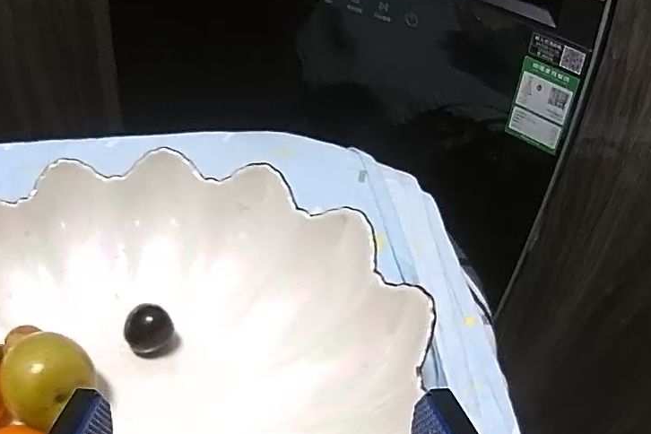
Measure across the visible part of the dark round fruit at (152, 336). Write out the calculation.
True span ≈ 2.9 cm
Edges: (137, 306), (162, 356)
Span in pixels = √((162 − 137)² + (356 − 306)²) = 56 px
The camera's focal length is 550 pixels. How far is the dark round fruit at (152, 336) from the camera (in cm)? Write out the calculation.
Distance = focal length × true span / span in pixels = 550 × 2.9 / 56 = 28.5 cm
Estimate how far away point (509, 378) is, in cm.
49.1
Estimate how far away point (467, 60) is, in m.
0.374
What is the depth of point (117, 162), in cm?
42.3
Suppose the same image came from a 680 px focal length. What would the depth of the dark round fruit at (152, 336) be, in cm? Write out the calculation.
Distance = focal length × true span / span in pixels = 680 × 2.9 / 56 = 35.2 cm
